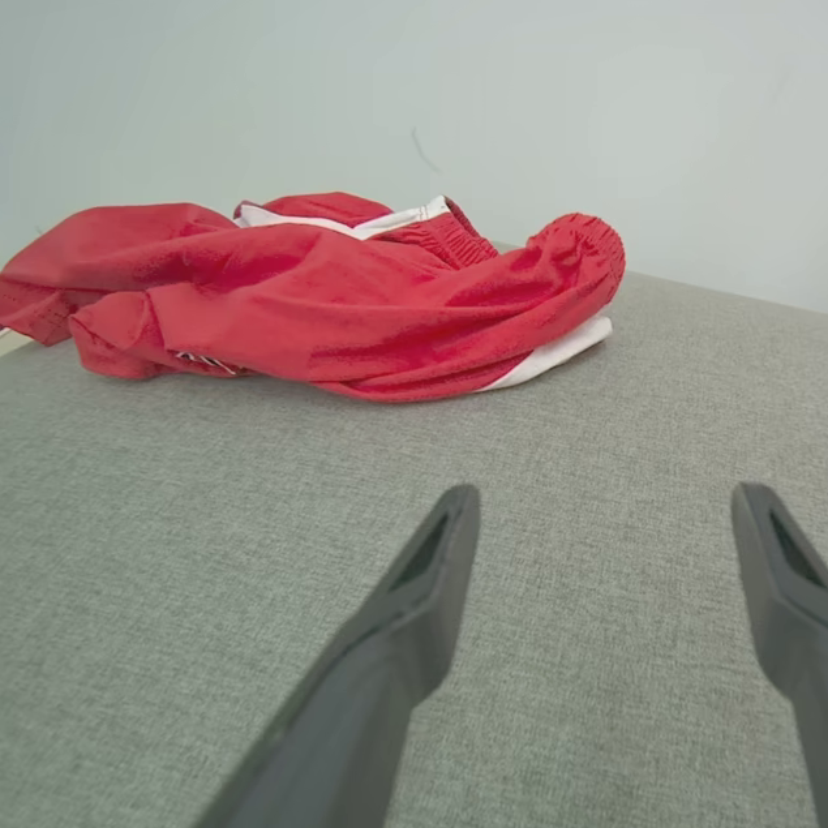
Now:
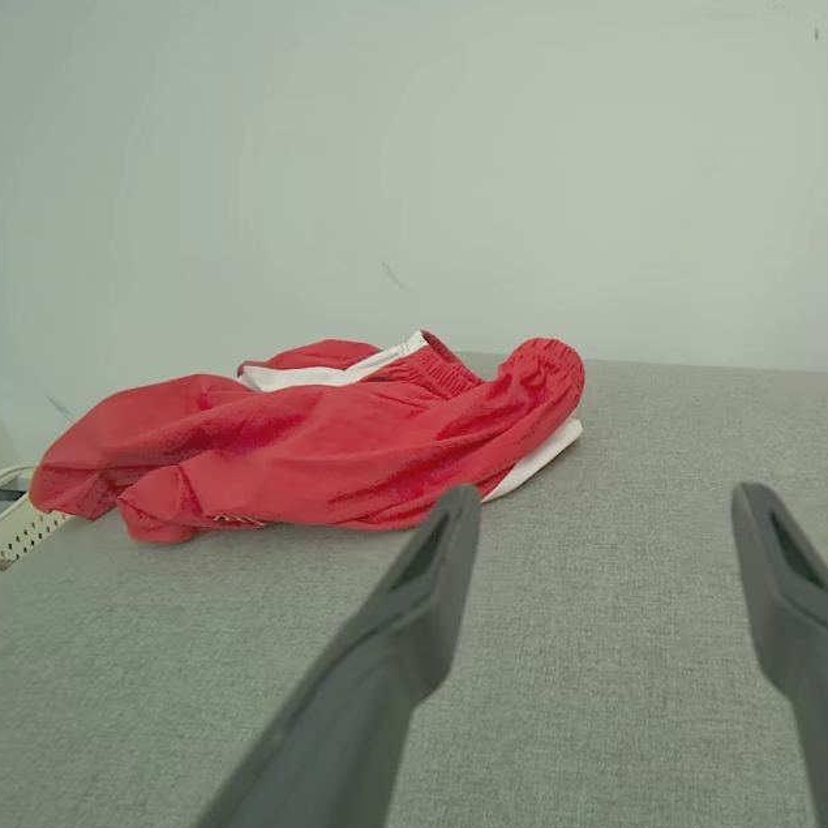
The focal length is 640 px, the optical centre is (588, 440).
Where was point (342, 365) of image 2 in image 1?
[350, 222]
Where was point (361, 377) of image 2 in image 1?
[370, 235]
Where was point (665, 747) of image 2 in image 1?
[669, 692]
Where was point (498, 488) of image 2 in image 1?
[509, 375]
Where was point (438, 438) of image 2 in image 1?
[448, 305]
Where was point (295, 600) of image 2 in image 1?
[257, 461]
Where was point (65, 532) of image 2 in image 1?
[15, 354]
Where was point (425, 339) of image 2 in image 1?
[447, 206]
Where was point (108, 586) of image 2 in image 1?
[47, 415]
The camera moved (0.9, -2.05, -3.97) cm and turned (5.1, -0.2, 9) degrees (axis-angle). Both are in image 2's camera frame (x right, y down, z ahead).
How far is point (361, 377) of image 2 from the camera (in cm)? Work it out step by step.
In image 1: (370, 235)
Lens distortion: small
Corrected for the turn = (370, 235) rotated by (-5.1, 0.2, -9) degrees = (353, 331)
Shift in y = 331 - 377 = -46 px
Pixels from centre = 331 - 440 = -109 px
Depth = (focal length × move down - pixels from centre × move ahead) / shift = (640 × (-2.05) - (-109) × (-3.97)) / (-46) = (-1312 - 432.73) / (-46) = -1744.73 / (-46) = 37.9 cm
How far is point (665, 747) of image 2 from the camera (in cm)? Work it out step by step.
In image 1: (669, 692)
Lens distortion: small
Corrected for the turn = (669, 692) rotated by (-5.1, 0.2, -9) degrees = (719, 743)
Shift in x = 719 - 665 = 54 px
Pixels from centre = 719 - 588 = 131 px
Depth = (focal length × move right - pixels from centre × move ahead) / shift = (640 × 0.9 - 131 × (-3.97)) / 54 = (576 - (-520.07)) / 54 = 1096.07 / 54 = 20.3 cm
